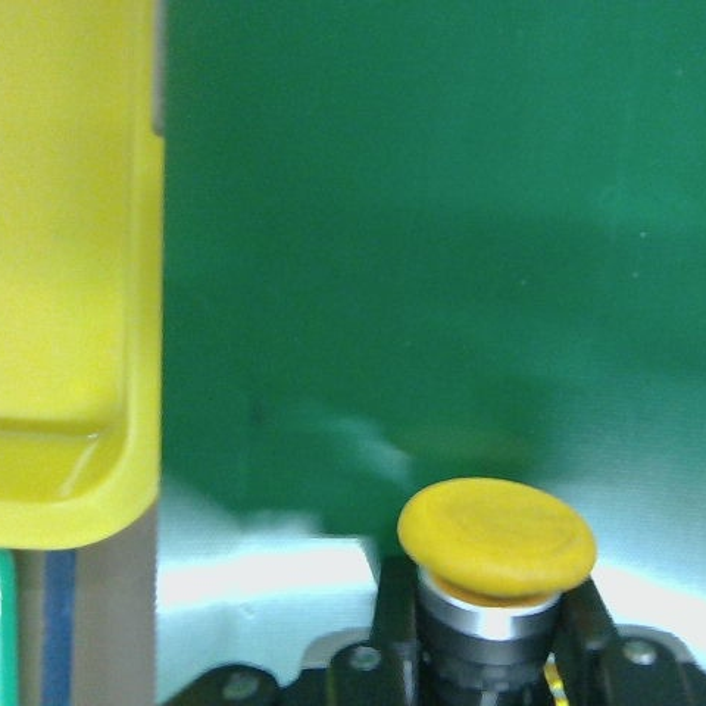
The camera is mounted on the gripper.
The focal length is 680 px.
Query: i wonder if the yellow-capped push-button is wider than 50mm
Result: No.
